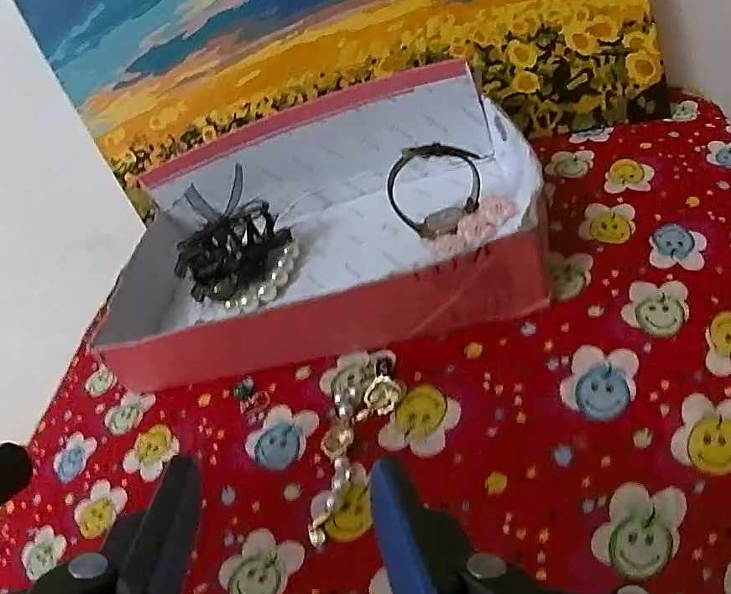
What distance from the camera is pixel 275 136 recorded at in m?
0.365

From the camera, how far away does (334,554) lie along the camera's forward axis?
19.8 centimetres

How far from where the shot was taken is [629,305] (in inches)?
9.27

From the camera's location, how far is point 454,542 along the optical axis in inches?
3.26

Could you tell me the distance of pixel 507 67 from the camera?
350mm

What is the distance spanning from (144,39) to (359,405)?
13.46 inches

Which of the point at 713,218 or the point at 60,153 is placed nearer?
the point at 713,218

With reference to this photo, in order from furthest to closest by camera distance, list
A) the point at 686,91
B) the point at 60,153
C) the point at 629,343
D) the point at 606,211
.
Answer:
the point at 60,153, the point at 686,91, the point at 606,211, the point at 629,343

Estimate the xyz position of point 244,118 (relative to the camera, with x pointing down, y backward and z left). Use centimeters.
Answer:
(-15.0, -40.2, 9.6)

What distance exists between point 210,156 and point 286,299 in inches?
5.38

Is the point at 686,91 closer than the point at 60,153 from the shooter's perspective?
Yes

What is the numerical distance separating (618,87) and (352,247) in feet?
0.805

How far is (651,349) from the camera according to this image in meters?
0.215

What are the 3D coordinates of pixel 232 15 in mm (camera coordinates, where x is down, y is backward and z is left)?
(-221, -348, 94)

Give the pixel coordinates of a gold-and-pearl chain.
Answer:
(342, 471)

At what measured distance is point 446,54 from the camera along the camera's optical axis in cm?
35.1

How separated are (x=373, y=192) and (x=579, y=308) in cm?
20.1

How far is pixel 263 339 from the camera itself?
0.893 ft
